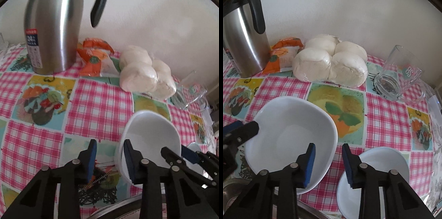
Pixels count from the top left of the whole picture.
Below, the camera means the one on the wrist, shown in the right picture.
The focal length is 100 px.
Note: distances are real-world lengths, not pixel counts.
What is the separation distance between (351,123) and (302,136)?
0.089 metres

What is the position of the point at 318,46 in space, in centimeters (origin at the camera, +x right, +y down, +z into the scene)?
(-2.7, -12.3, 17.4)

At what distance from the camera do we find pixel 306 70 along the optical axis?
18.2cm

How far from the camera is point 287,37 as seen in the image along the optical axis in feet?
0.987

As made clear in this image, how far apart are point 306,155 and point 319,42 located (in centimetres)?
20.9

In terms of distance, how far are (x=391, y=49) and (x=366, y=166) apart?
1.337ft

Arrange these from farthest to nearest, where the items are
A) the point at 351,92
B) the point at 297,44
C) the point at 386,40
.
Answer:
1. the point at 386,40
2. the point at 297,44
3. the point at 351,92

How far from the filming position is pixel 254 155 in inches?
3.62

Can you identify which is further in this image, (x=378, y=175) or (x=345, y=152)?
(x=345, y=152)

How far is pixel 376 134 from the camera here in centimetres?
17.9

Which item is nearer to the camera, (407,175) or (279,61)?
(407,175)

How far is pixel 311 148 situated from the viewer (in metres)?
0.098

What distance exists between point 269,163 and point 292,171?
7.6 cm

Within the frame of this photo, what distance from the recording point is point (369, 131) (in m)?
0.180

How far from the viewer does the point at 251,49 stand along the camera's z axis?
0.164 metres

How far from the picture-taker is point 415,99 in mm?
244

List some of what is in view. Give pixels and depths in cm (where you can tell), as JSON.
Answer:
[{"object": "large white bowl", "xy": [290, 134], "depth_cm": 16.1}, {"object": "glass mug", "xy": [398, 72]}, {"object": "orange packet", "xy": [282, 55], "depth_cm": 19.9}, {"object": "steel thermos", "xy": [243, 42]}]

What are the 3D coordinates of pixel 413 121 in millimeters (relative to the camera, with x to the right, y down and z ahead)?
(214, 25, 208)
